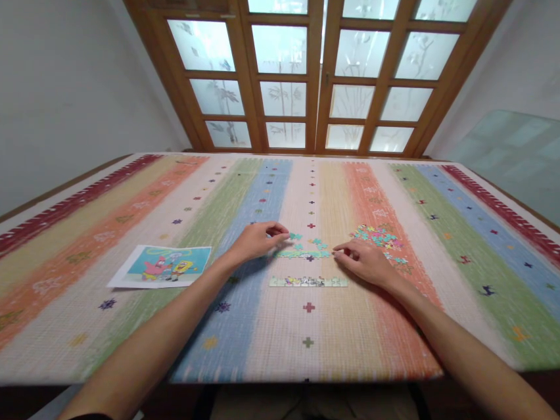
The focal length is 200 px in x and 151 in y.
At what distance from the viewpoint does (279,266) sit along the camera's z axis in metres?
0.44

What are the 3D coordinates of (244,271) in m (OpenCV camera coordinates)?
(-0.068, 0.164, 0.434)

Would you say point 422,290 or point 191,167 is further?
point 191,167

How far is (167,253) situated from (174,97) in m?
2.19

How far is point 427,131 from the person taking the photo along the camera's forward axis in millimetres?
1858

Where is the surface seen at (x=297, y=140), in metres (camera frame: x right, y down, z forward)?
(0.193, -1.027, 2.222)

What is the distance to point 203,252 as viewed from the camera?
48.6 cm

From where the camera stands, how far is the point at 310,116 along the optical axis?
77.05 inches

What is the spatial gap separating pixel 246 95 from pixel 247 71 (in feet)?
0.73

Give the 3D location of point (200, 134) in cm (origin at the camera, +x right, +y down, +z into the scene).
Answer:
(-81.6, -105.8, 224.9)

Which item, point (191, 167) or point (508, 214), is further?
point (191, 167)

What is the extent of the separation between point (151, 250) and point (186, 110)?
2.16m

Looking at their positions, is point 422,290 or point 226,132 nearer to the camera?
point 422,290

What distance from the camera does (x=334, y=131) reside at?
2.04 m

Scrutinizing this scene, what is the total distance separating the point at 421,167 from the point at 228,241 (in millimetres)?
822

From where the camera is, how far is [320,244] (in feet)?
1.55

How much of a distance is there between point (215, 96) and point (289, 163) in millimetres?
1661

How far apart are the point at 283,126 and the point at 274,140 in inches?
8.39

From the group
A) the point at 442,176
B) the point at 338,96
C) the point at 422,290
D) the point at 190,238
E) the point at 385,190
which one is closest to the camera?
the point at 422,290

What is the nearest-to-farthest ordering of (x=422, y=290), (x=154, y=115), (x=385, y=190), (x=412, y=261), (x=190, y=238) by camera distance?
(x=422, y=290) → (x=412, y=261) → (x=190, y=238) → (x=385, y=190) → (x=154, y=115)

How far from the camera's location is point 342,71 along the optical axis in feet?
5.15

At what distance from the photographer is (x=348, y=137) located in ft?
6.95

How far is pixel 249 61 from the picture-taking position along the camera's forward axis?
1633 mm
